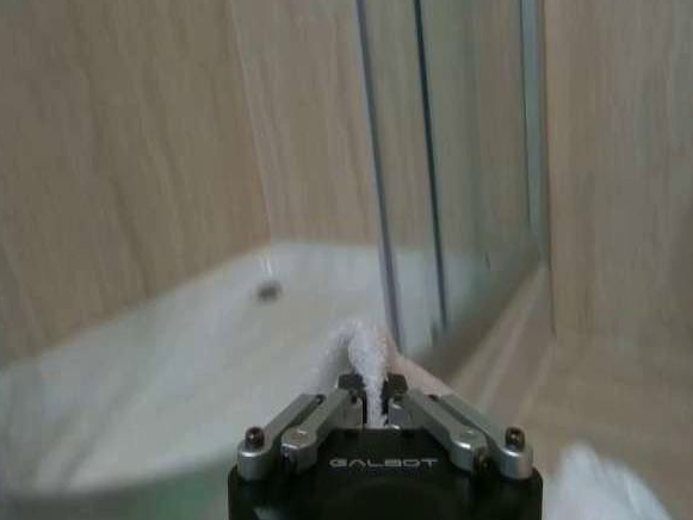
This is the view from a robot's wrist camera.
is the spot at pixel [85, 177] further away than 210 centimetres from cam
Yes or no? No.
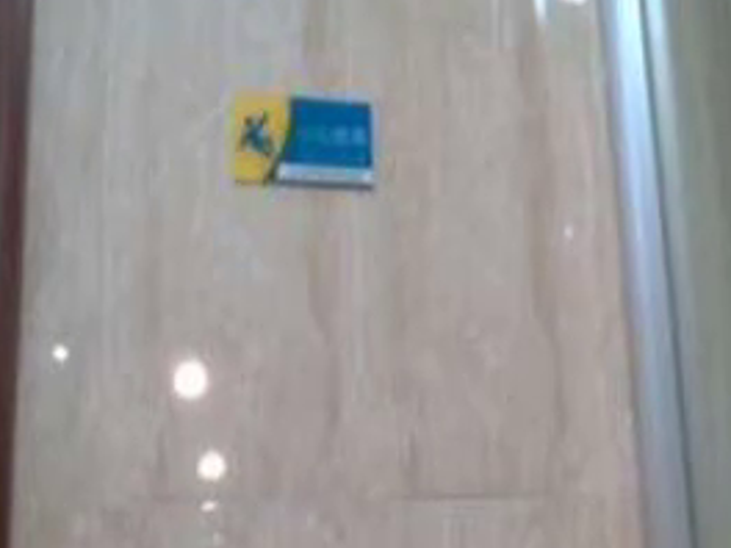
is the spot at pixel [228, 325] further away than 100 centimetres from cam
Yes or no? No.
